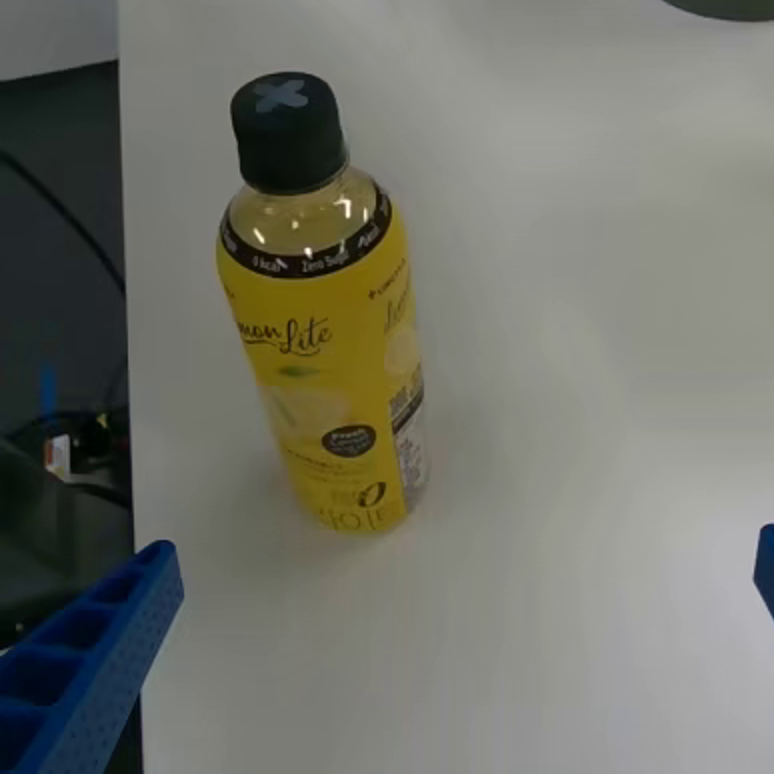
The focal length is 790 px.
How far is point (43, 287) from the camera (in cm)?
149.6
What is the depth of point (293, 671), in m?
0.311
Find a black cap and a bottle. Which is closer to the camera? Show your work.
Black cap: at (281, 133), depth ≈ 21.3 cm
Bottle: at (315, 275), depth ≈ 23.6 cm
Comparison: 21.3 < 23.6
Closer: black cap
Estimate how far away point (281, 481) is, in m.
0.370
